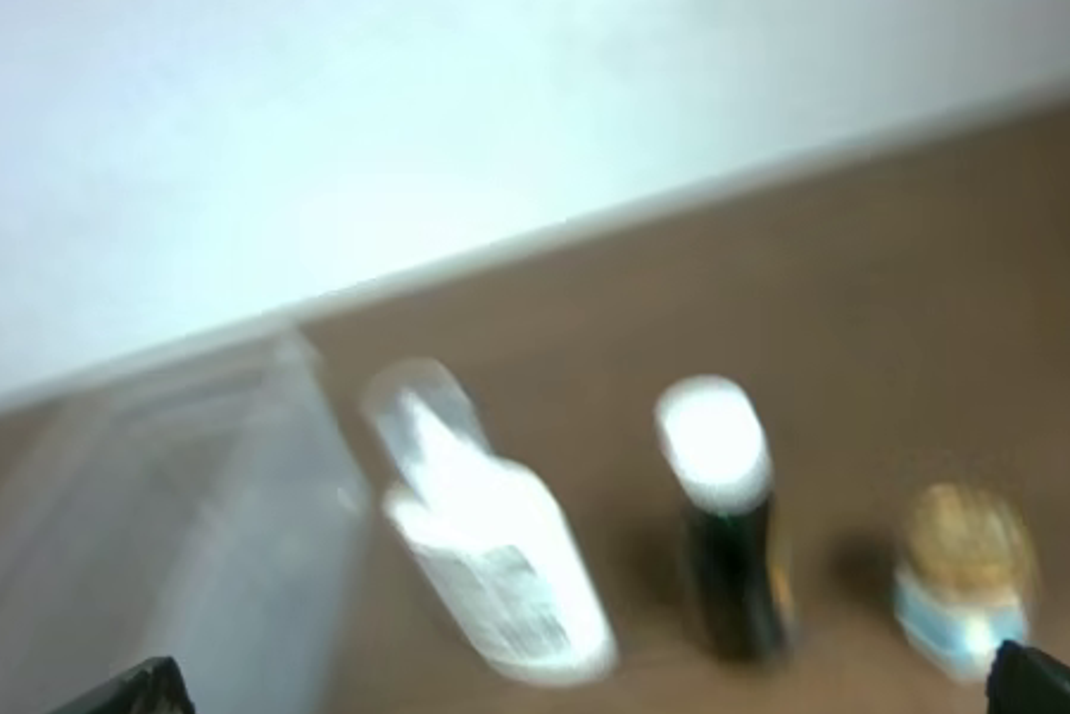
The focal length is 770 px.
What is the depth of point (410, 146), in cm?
58.4
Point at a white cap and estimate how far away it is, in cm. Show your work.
Location: (705, 417)
Endpoints: (671, 467), (758, 424)
Apparent size = √((758 − 671)² + (467 − 424)²) = 97 px
Actual size ≈ 3.2 cm
Depth = focal length × actual size ÷ apparent size = 770 × 3.2 ÷ 97 = 25.4 cm
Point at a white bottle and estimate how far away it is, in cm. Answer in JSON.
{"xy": [474, 512], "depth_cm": 26.9}
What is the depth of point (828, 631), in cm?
31.1
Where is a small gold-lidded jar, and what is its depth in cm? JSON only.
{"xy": [964, 577], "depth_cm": 25.4}
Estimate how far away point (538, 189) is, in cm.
61.0
